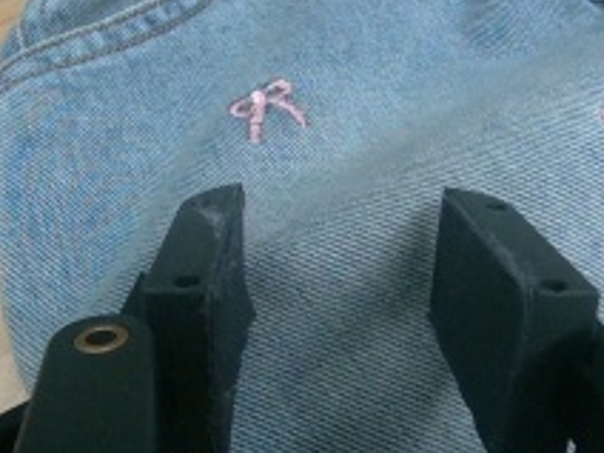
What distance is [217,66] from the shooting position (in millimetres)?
168

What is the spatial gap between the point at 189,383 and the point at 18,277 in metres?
0.080

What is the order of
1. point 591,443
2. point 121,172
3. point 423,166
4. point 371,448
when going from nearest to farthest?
point 591,443, point 371,448, point 423,166, point 121,172

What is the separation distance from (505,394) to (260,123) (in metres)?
0.095

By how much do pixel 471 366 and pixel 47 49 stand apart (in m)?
0.137

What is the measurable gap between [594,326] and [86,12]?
0.150m

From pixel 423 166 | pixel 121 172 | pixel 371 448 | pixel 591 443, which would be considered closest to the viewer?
pixel 591 443

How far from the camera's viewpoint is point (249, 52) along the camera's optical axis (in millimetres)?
169

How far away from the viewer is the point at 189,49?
17.0cm

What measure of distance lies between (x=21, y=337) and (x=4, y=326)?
0.73 inches

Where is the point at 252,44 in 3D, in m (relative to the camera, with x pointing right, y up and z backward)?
(-0.014, 0.051, -0.170)

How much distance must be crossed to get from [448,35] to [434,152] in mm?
63

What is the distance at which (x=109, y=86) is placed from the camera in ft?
0.540

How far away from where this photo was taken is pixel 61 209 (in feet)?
0.491

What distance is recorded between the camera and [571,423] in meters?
0.076

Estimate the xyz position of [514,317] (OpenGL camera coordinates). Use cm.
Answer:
(2.7, -1.1, -7.9)

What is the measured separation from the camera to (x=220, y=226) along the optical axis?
0.094 metres

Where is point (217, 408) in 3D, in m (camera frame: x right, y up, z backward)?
(-0.011, -0.024, -0.081)

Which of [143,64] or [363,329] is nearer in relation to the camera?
[363,329]

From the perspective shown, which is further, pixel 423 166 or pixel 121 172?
pixel 121 172

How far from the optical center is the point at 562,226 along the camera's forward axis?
0.402ft

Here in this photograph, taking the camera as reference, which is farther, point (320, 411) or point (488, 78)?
point (488, 78)

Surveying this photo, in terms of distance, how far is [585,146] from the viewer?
129 mm
